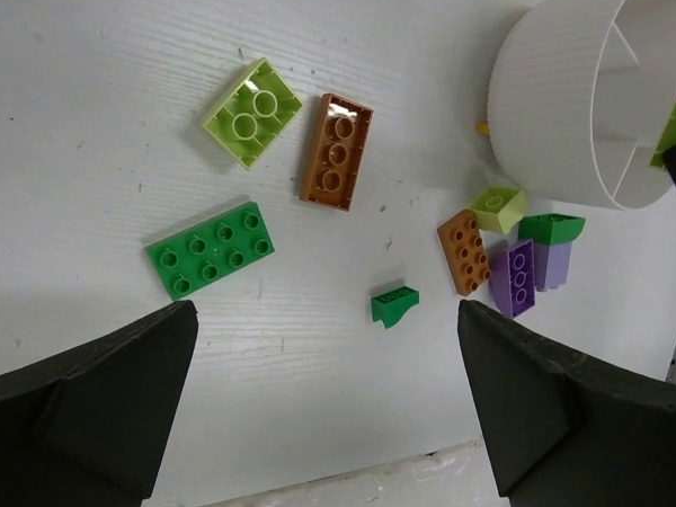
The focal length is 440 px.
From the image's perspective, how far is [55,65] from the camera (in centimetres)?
19.6

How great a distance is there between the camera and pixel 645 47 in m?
0.265

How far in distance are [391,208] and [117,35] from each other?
18.7 centimetres

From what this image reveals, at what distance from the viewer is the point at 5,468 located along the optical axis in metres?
0.067

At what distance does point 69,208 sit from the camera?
0.688 ft

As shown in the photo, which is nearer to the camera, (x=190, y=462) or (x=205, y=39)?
(x=205, y=39)

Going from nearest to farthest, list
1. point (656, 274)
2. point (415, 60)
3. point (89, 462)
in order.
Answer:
point (89, 462)
point (415, 60)
point (656, 274)

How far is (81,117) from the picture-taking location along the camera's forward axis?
20.5 cm

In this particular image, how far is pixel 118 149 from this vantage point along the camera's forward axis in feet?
0.707

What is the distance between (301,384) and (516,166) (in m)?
0.215

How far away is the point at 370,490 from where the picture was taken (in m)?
0.354

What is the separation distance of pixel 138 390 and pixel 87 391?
22mm

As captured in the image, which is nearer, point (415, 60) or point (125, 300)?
point (125, 300)

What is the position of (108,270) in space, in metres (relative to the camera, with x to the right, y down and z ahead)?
(-0.117, 0.009, 0.224)

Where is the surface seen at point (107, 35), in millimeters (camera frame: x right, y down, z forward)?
(-106, -100, 204)

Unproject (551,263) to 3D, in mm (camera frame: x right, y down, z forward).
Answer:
(180, 8, 367)

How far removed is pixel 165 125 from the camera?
0.734ft

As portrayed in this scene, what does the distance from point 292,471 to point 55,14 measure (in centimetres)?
30.0

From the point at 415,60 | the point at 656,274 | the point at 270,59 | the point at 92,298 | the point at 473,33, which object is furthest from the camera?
the point at 656,274

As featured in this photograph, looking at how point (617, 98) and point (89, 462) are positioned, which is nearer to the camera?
point (89, 462)

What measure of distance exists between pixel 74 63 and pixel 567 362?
0.226 metres

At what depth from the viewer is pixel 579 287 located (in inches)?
17.95

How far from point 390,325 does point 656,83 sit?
218mm
